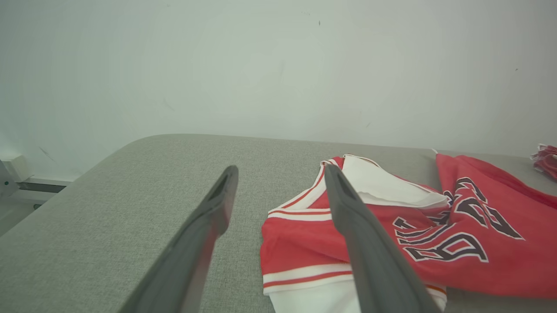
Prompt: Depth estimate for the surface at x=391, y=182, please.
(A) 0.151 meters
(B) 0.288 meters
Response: (B)

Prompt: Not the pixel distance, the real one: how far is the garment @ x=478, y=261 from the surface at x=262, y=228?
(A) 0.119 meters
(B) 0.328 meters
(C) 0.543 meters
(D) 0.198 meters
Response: (D)

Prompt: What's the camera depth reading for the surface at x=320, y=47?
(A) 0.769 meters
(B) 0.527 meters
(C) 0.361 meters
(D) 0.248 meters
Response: (B)

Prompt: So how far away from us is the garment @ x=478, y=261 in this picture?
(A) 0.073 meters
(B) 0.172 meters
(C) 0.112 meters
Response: (B)

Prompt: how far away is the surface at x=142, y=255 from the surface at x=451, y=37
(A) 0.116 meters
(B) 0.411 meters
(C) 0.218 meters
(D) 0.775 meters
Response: (D)

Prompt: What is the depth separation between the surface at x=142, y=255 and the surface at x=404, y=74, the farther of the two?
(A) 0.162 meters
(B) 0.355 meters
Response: (B)

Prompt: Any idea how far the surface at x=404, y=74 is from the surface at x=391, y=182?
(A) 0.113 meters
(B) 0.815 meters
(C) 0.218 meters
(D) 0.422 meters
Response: (D)

